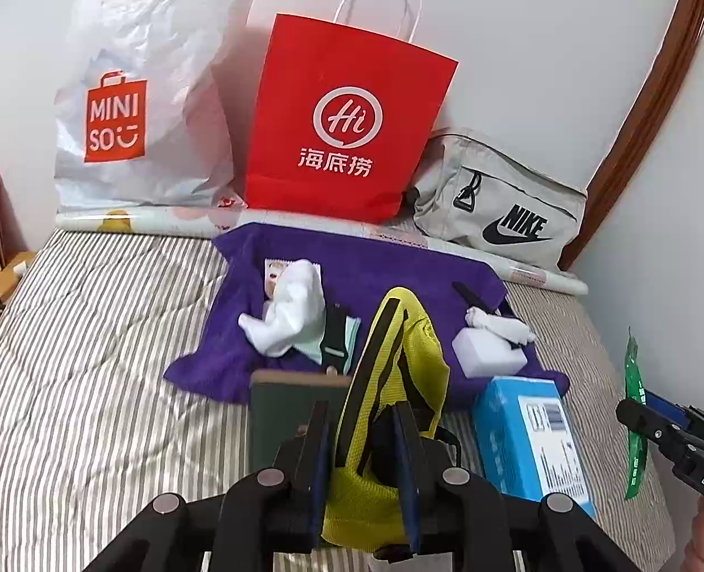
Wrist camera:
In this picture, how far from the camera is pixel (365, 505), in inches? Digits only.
3.4
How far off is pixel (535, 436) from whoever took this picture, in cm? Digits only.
24.9
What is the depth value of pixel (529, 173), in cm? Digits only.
48.6
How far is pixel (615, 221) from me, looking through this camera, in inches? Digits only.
23.9
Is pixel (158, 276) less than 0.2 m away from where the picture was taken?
No.
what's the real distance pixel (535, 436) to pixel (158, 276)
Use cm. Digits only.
41.2
